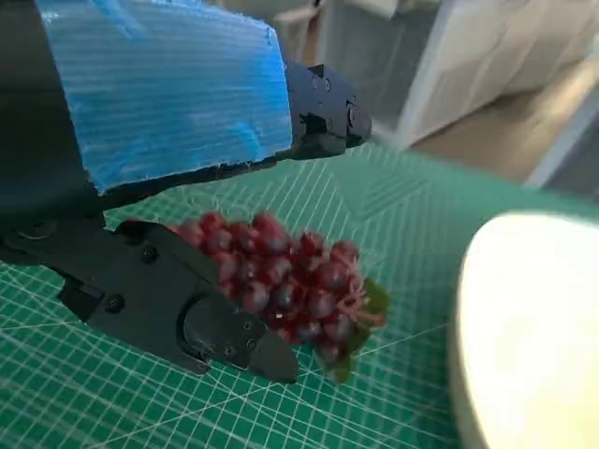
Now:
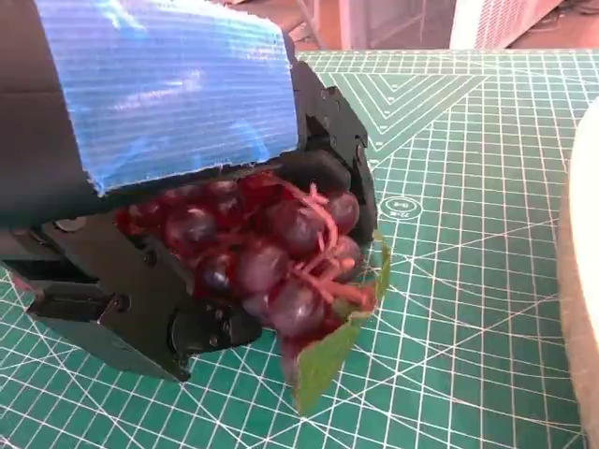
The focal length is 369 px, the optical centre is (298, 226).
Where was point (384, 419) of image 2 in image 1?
[354, 377]
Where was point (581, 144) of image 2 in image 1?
[473, 248]
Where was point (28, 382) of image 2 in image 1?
hidden
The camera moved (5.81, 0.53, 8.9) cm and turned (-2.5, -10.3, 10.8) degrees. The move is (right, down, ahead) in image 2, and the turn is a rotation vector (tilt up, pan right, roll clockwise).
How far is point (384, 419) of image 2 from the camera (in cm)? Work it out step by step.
Match in image 1: (354, 377)
Lens distortion: small
With the camera's turn undone = (354, 377) rotated by (2.5, 10.3, -10.8) degrees = (450, 346)
Disparity in y = 346 − 419 = -73 px
Pixels from centre = 346 − 226 = 120 px
Depth = (focal length × move down − pixels from centre × move ahead) ÷ disparity = (369 × 0.53 − 120 × 8.9) ÷ (-73) = (195.57 − 1068) ÷ (-73) = -872.43 ÷ (-73) = 12.0 cm
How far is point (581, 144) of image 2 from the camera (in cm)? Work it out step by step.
Match in image 1: (473, 248)
Lens distortion: small
With the camera's turn undone = (473, 248) rotated by (2.5, 10.3, -10.8) degrees = (562, 190)
Disparity in y = 190 − 144 = 46 px
Pixels from centre = 190 − 226 = -36 px
Depth = (focal length × move down − pixels from centre × move ahead) ÷ disparity = (369 × 0.53 − (-36) × 8.9) ÷ 46 = (195.57 − (-320.4)) ÷ 46 = 515.97 ÷ 46 = 11.2 cm
